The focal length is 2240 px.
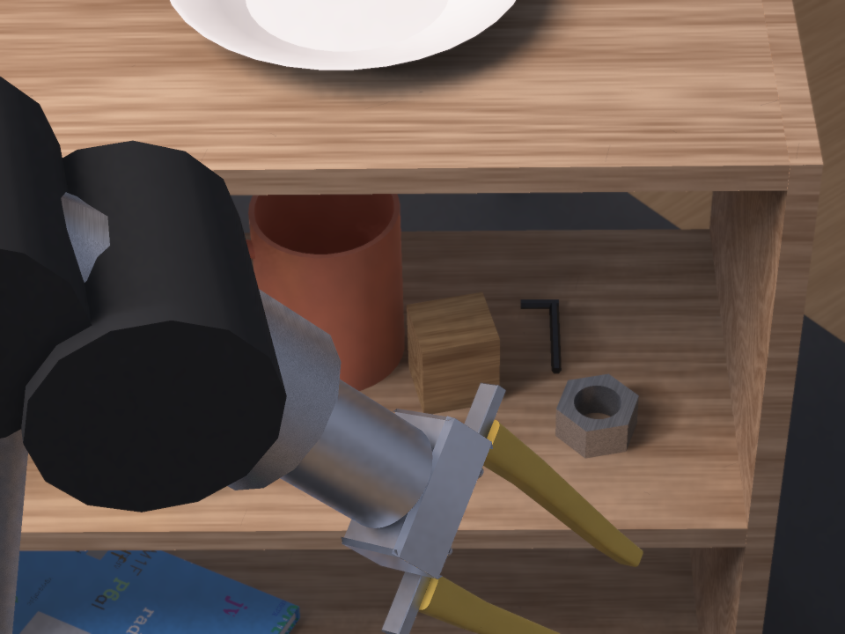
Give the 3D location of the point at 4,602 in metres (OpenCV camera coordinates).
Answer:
(-0.160, 0.109, 0.856)

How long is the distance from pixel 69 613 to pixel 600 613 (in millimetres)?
329

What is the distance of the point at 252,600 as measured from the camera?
1391mm

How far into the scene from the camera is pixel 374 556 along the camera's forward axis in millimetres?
888

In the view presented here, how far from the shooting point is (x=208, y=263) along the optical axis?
76.2 cm

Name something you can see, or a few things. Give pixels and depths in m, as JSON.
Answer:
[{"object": "nut", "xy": [597, 401], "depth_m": 1.185}]

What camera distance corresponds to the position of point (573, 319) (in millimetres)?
1245

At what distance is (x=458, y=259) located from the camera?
1284mm

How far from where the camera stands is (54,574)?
140.9 cm

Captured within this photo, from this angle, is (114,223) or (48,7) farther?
(48,7)

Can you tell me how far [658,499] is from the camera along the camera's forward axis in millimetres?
1145

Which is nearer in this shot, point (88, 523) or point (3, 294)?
point (3, 294)

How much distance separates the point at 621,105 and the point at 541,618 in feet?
1.575

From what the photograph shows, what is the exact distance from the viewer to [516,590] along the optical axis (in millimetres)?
1408

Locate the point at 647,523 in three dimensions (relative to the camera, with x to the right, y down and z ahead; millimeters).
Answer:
(114, 104, 1133)

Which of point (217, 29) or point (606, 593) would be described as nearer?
point (217, 29)

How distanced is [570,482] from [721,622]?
6.19 inches

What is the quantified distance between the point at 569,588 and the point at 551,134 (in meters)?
0.491
